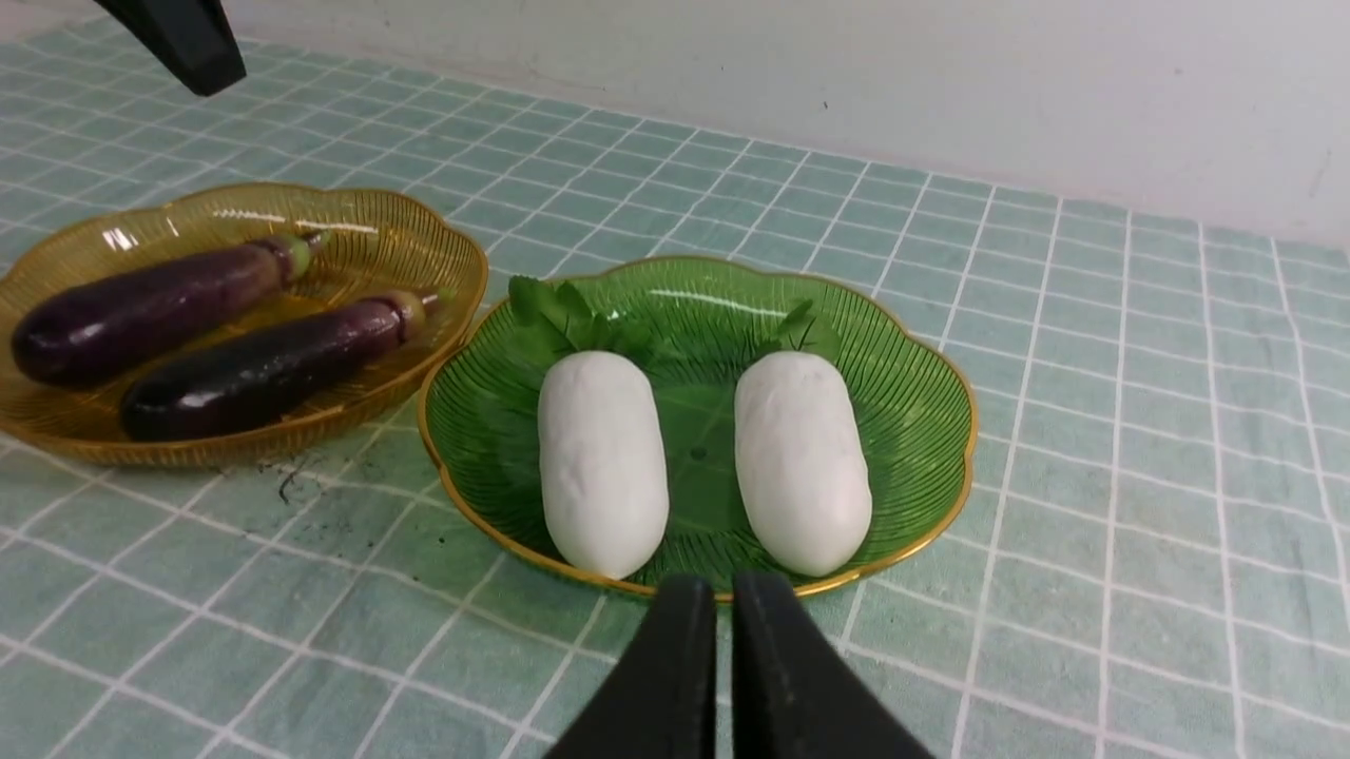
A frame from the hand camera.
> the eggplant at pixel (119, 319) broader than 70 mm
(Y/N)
N
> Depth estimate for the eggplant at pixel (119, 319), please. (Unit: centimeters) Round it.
47 cm
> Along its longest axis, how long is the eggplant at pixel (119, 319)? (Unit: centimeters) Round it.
18 cm
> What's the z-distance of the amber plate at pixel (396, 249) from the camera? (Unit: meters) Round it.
0.58 m
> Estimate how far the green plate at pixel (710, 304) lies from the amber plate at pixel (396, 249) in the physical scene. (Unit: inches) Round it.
8 in
